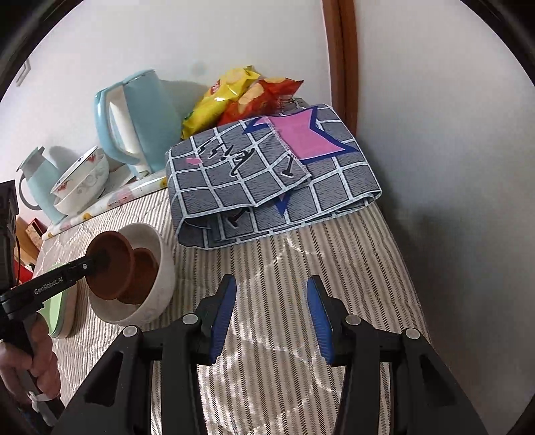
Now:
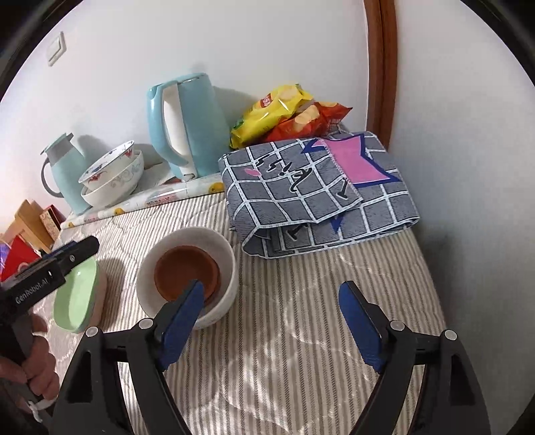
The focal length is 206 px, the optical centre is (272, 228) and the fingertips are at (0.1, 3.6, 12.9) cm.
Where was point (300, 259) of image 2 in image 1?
[242, 248]
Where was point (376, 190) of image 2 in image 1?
[327, 164]
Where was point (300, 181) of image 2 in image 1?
[241, 163]
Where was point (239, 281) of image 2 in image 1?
[179, 275]
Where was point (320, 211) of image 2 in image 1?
[260, 193]
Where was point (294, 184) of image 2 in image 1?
[235, 168]
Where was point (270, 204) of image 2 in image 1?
[204, 192]
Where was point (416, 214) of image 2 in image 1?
[377, 187]
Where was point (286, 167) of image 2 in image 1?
[228, 151]
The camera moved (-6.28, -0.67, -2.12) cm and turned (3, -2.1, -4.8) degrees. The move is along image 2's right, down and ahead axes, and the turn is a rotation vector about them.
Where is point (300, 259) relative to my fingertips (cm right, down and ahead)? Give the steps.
In image 1: (242, 248)
Lens distortion: small
Without the rotation = (242, 248) rotated by (-3, 2.1, 4.8) degrees = (247, 257)
Parallax in x = 247 - 300 = -53 px
Pixels from centre = 247 - 272 = -25 px
Depth = (focal length * move right - pixels from centre * move ahead) / parallax = (206 * (-6.28) - (-25) * (-2.12)) / (-53) = (-1293.68 - 53) / (-53) = -1346.68 / (-53) = 25.4 cm
Right of the camera ~ 3.6 cm
Down from the camera ~ 4.0 cm
Offset = (right, down, depth) - fingertips = (3.6, 4.0, 25.4) - (0.1, 3.6, 12.9) = (3.5, 0.4, 12.5) cm
Between the fingers? no
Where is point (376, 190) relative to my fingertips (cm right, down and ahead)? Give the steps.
In image 1: (327, 164)
Lens distortion: too large to triangulate
Depth by eye ~ 25.8 cm
Right of the camera ~ 14.5 cm
Down from the camera ~ -5.2 cm
Offset = (right, down, depth) - fingertips = (14.5, -5.2, 25.8) - (0.1, 3.6, 12.9) = (14.4, -8.8, 12.9) cm
Between the fingers? no
